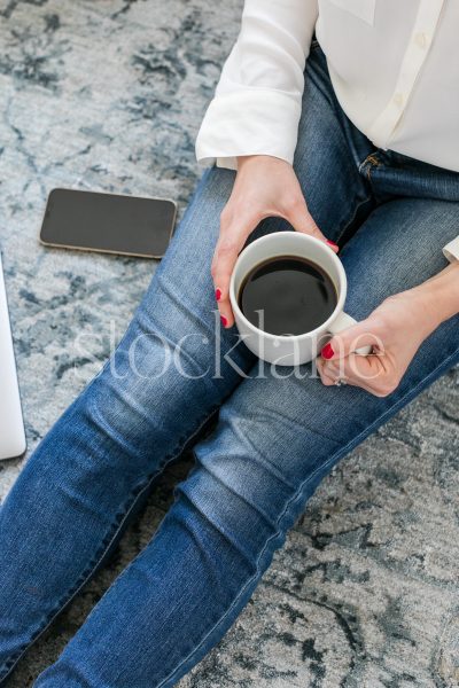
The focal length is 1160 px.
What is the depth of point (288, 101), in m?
1.026
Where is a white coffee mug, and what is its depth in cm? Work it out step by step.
Location: (290, 342)
Edge pixels: (282, 232), (298, 364)
Span in the image = √((298 − 282)² + (364 − 232)²) = 133 px
Actual span ≈ 10.7 cm
Distance = focal length × actual span / span in the image = 1160 × 10.7 / 133 = 93.3 cm
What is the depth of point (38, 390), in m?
1.218
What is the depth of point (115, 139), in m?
1.321
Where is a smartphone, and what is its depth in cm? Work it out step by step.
Location: (108, 223)
Edge pixels: (44, 218), (173, 227)
Span in the image = √((173 − 44)² + (227 − 218)²) = 129 px
Actual span ≈ 14.2 cm
Distance = focal length × actual span / span in the image = 1160 × 14.2 / 129 = 127.7 cm
